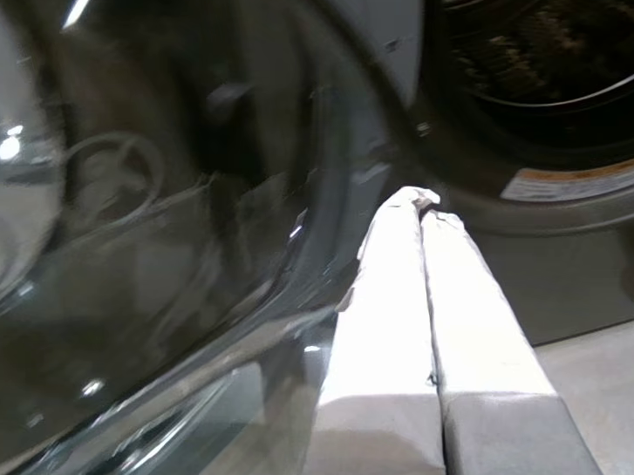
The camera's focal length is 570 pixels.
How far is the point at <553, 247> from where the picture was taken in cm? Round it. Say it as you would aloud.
sixty-seven centimetres
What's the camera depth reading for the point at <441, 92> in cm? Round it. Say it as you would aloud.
forty-five centimetres
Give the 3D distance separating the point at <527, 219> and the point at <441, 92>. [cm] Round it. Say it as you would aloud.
twenty centimetres
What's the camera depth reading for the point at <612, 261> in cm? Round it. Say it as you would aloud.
seventy-three centimetres
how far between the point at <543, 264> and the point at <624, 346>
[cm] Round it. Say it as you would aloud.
thirty-three centimetres
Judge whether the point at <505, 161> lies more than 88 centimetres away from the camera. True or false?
false
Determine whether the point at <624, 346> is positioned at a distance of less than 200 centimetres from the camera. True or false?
true
